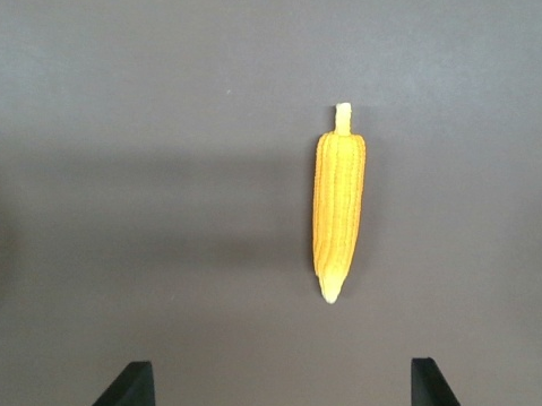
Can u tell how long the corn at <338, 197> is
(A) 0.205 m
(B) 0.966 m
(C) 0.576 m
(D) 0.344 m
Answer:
A
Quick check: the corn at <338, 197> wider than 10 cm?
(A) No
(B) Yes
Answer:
A
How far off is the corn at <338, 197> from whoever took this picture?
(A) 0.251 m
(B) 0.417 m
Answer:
B
